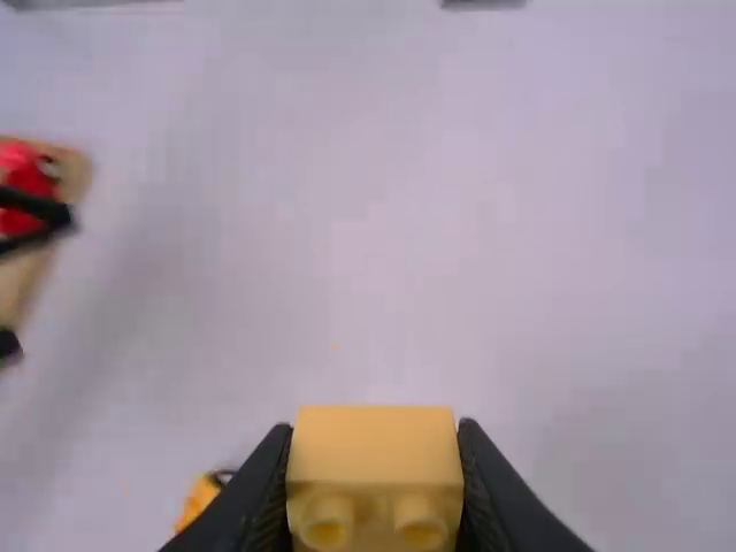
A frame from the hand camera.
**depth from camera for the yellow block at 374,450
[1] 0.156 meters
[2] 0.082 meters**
2

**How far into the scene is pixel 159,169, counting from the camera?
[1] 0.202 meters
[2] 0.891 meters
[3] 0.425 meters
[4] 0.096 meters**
3

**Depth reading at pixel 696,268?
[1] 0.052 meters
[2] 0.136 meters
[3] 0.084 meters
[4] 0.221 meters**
4

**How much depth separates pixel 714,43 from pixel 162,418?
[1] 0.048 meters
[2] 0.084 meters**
2

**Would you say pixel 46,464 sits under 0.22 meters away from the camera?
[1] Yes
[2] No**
2

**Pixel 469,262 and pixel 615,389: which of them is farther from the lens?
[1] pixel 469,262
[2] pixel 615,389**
1

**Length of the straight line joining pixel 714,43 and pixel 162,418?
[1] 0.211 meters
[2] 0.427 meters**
2

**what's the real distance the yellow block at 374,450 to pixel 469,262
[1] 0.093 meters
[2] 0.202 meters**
2

